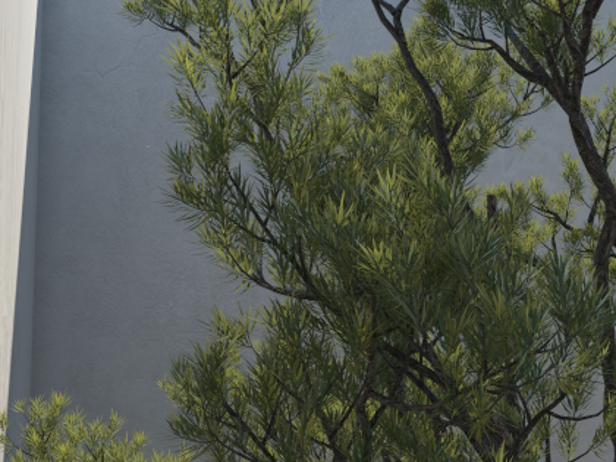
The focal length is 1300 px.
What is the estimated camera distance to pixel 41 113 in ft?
15.8

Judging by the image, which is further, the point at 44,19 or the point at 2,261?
the point at 44,19

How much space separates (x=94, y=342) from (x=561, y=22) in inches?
137

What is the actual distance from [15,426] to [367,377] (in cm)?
227

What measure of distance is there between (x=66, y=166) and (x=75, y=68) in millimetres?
358

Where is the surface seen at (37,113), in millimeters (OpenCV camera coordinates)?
(-913, -390, 4494)

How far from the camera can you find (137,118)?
488 centimetres

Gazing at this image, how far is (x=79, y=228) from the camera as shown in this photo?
482 centimetres

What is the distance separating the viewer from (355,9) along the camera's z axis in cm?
505

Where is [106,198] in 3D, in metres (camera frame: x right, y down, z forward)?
(-0.74, -0.11, 4.84)

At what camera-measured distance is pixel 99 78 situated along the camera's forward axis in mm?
4863

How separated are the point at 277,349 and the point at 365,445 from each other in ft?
0.36

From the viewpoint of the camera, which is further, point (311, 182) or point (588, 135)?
point (588, 135)

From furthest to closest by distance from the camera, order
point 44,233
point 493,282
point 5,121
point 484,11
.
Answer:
1. point 44,233
2. point 5,121
3. point 484,11
4. point 493,282

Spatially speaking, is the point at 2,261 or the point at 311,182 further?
the point at 2,261

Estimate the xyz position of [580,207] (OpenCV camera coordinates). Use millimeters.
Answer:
(1087, -93, 5184)

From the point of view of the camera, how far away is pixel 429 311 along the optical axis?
0.99m

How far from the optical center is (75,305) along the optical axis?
15.8ft

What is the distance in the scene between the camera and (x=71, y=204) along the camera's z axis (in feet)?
15.8

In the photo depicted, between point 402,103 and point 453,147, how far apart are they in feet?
0.94

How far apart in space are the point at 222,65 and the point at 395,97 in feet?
3.89

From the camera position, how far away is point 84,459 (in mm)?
2082

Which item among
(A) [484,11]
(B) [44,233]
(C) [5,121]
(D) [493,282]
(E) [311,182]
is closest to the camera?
(D) [493,282]
